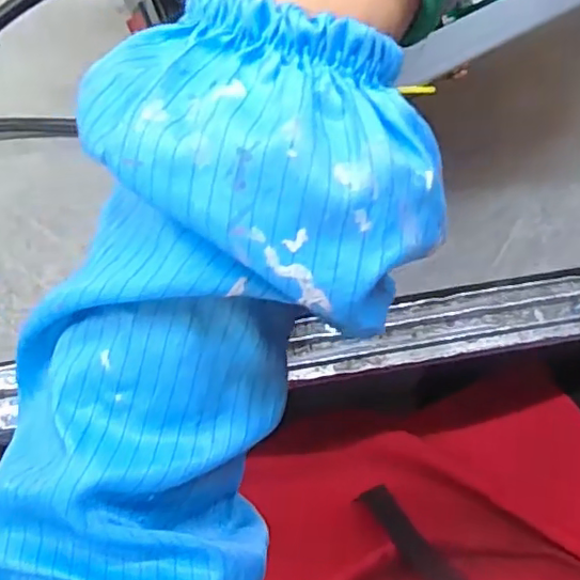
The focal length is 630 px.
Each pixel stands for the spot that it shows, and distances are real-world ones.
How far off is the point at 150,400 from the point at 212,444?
0.078 feet

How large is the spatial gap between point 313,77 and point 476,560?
417mm

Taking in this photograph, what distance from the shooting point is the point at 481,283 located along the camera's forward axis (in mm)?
444

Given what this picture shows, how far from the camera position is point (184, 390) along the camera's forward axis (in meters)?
0.185

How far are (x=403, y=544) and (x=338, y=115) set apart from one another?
428mm

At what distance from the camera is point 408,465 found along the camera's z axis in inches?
22.53

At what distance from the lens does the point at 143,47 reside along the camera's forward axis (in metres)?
0.177

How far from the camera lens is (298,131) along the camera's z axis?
0.149 m

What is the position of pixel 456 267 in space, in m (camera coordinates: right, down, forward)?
(0.112, -0.012, 0.442)

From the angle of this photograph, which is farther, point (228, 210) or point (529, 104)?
point (529, 104)

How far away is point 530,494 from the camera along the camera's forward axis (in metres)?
0.552

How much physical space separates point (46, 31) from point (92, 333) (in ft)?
1.255

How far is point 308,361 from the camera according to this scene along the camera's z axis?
0.428 metres

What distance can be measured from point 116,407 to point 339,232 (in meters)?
0.087

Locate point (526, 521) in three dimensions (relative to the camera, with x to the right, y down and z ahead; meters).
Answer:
(0.203, 0.205, 0.542)

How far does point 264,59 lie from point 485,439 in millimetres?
497

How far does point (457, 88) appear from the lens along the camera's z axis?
1.550 feet

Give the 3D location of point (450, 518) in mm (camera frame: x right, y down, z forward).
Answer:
(141, 206, 551)

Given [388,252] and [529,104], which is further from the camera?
[529,104]

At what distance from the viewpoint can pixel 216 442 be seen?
19.0 cm
